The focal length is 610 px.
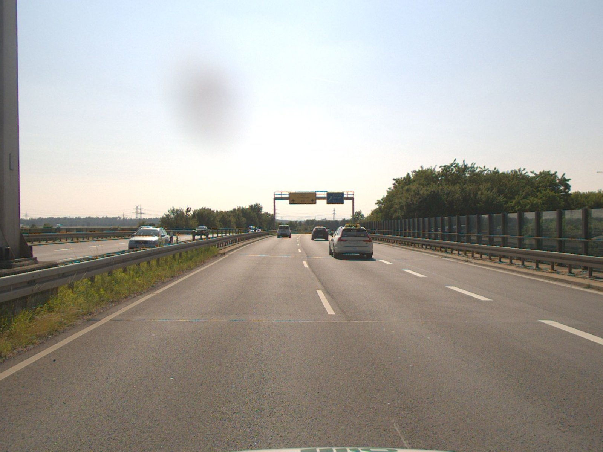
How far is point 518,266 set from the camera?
23.0 meters

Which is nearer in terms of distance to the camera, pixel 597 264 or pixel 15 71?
pixel 15 71

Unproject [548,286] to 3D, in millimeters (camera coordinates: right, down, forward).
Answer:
(6794, 1581, 16568)

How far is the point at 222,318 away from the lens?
391 inches

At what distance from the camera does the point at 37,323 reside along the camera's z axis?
8502mm

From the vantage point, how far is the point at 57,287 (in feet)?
32.1

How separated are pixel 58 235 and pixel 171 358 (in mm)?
44991

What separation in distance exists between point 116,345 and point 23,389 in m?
2.08

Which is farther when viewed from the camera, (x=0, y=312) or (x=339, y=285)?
(x=339, y=285)

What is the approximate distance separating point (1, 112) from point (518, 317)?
876 cm

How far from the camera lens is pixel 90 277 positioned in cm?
1149

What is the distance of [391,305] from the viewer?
11.9 m

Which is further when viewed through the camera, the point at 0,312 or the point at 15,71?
the point at 15,71

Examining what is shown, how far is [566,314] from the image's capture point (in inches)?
436

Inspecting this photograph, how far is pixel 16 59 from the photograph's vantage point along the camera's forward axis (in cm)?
928

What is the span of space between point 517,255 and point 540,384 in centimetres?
1852

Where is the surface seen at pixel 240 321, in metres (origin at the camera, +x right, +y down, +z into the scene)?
(-0.96, 1.44, 9.62)

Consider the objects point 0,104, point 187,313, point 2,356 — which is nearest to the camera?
point 2,356

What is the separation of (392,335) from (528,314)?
3.67m

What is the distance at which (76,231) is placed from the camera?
5598 centimetres

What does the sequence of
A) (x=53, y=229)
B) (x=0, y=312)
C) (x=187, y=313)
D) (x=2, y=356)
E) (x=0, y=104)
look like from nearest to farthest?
(x=2, y=356)
(x=0, y=312)
(x=0, y=104)
(x=187, y=313)
(x=53, y=229)

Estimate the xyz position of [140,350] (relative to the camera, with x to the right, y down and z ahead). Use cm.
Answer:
(-195, 143, 743)

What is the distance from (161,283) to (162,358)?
357 inches
